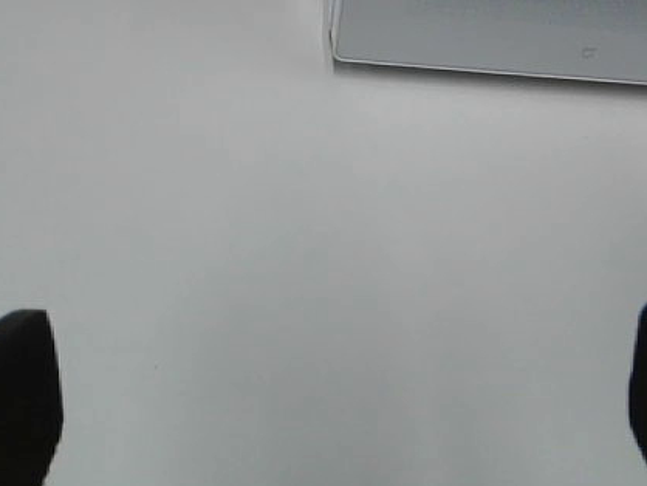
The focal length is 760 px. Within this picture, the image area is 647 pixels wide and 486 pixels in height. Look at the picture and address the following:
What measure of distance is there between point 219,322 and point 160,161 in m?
0.118

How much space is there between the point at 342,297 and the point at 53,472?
0.163 m

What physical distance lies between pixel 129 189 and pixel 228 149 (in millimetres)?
66

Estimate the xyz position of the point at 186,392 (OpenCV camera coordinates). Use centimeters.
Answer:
(-6.7, 7.3, 39.0)

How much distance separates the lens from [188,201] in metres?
0.456

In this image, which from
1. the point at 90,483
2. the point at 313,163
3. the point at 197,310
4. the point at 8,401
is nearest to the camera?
the point at 8,401

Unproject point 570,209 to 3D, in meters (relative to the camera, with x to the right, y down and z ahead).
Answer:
(0.153, -0.020, 0.468)

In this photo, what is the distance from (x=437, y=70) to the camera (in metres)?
0.532

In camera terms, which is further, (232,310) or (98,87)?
(98,87)

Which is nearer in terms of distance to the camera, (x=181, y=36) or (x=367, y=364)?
(x=367, y=364)

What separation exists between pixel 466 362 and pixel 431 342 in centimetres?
2.1

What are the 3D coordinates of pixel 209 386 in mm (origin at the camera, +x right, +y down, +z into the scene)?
(-56, 71, 393)

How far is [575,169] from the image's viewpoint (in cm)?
48.7

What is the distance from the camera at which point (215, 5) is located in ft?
1.836

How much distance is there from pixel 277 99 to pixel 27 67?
0.168 meters

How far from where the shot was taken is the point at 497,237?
0.453m

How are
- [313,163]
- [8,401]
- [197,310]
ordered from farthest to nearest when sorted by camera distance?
[313,163] → [197,310] → [8,401]

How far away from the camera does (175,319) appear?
0.412m

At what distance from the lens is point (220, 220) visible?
17.69 inches

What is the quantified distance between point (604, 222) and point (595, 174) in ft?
0.124

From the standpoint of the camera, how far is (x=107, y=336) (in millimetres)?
405

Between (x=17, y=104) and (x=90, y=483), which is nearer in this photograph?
(x=90, y=483)

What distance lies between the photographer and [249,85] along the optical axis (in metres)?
0.514
